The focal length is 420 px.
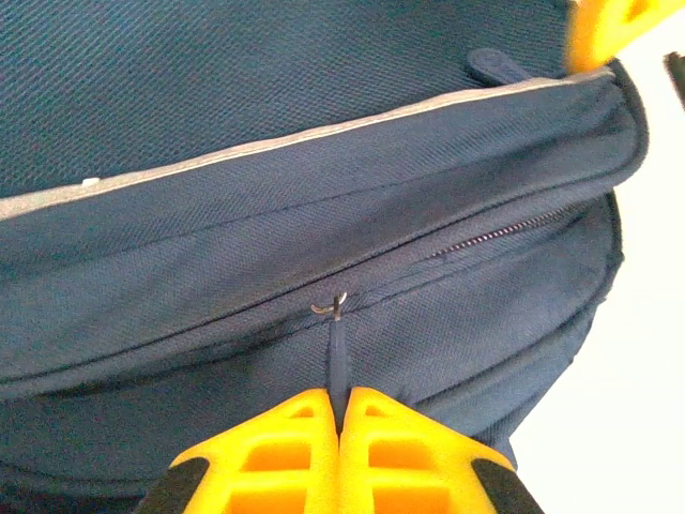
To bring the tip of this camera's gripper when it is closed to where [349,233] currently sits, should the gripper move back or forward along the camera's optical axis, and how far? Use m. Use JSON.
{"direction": "forward", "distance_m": 0.021}

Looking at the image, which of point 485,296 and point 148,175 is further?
point 485,296

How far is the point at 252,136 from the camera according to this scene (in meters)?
0.108

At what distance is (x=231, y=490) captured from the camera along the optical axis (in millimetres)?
58

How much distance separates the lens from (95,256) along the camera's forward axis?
0.344 ft

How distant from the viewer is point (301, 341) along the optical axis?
122mm

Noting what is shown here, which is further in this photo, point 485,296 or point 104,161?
point 485,296

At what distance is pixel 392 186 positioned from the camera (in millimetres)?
120

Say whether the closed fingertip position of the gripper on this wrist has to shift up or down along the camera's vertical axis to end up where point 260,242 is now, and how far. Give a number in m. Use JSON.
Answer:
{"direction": "up", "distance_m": 0.039}

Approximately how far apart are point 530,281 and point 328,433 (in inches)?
3.85

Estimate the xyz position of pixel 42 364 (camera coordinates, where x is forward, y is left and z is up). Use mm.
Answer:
(102, 72, -25)

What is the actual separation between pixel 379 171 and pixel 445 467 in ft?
0.253

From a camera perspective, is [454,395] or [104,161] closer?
[104,161]

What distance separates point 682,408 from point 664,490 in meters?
0.047

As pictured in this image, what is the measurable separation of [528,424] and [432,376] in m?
0.117

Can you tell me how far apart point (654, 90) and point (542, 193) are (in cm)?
25.7

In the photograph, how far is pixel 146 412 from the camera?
4.64 inches

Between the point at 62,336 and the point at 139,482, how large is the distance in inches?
1.84

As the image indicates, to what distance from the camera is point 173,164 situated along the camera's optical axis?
0.104 meters

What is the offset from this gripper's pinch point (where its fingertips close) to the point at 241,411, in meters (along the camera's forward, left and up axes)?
(0.025, 0.028, -0.009)

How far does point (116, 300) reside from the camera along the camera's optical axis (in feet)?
0.346

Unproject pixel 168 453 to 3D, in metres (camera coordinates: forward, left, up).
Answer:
(0.117, 0.047, -0.054)

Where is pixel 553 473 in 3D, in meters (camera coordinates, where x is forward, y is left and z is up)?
(0.207, -0.109, -0.106)

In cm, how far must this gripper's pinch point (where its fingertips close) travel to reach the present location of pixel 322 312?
3.4

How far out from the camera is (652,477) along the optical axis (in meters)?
0.219
